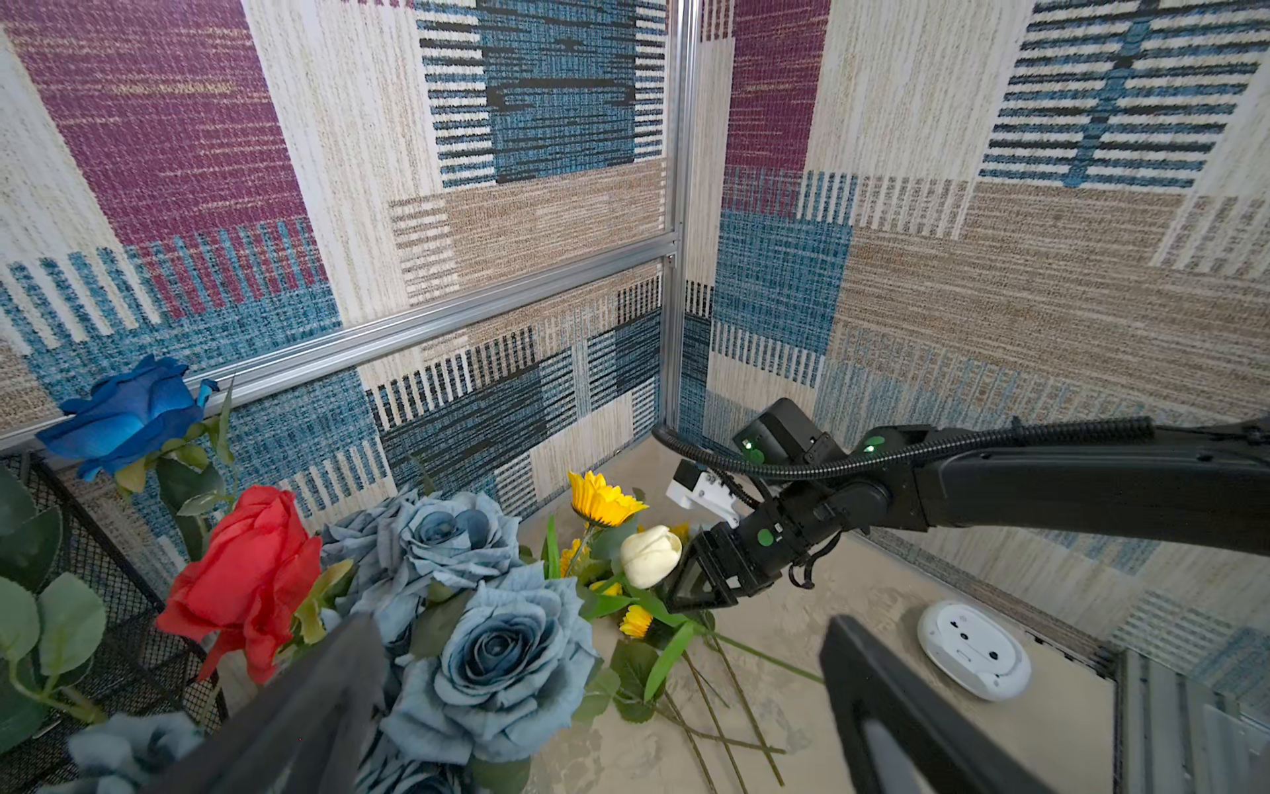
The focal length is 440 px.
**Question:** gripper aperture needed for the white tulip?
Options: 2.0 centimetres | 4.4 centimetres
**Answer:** 4.4 centimetres

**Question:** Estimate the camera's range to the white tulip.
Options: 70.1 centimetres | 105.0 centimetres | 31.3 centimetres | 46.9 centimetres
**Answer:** 31.3 centimetres

